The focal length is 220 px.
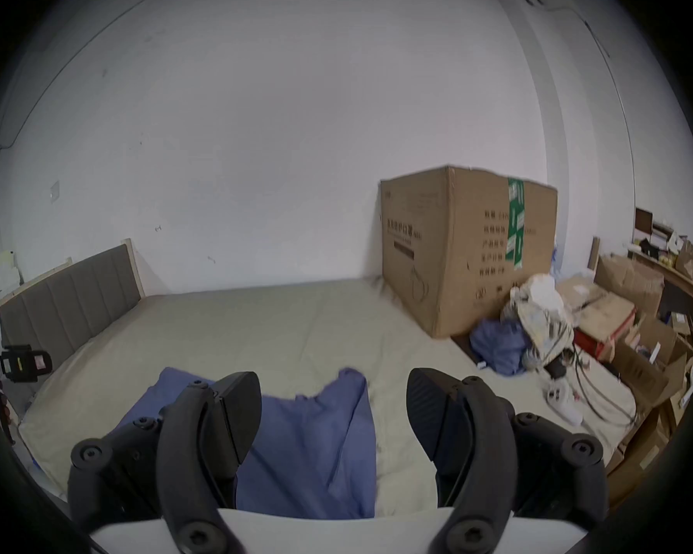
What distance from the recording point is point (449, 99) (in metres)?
0.91

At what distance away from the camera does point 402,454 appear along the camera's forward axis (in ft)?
1.01

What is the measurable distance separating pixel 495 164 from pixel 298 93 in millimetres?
1227

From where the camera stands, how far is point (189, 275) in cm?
106.0

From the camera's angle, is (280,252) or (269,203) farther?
(280,252)

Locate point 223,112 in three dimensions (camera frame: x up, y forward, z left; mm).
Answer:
(852, 804, 622)

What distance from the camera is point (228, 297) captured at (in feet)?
3.23

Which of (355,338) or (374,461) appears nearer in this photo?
(374,461)

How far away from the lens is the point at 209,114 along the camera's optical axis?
2.596 feet

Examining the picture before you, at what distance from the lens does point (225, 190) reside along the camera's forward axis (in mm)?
954

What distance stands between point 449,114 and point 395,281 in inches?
39.92

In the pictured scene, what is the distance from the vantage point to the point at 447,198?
1.663 feet

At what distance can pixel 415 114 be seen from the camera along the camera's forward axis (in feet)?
3.08

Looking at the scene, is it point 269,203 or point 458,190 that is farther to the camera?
point 269,203

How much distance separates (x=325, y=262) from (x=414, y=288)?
1.755 ft

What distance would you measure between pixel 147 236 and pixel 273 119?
3.240 ft

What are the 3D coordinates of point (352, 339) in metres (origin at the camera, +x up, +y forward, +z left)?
(-0.193, 0.666, -0.021)
